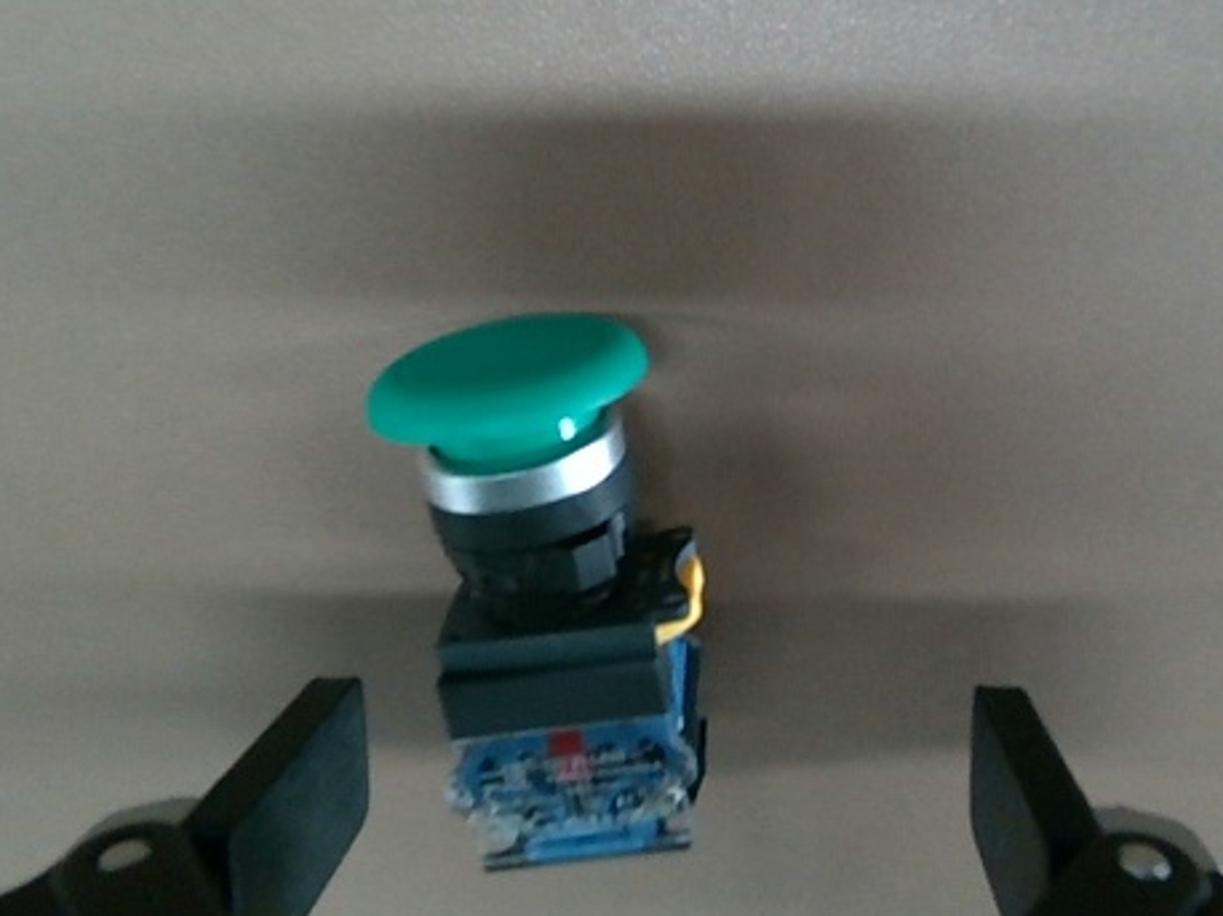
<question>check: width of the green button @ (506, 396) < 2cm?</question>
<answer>no</answer>
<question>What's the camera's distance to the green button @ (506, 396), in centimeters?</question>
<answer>13.6cm</answer>
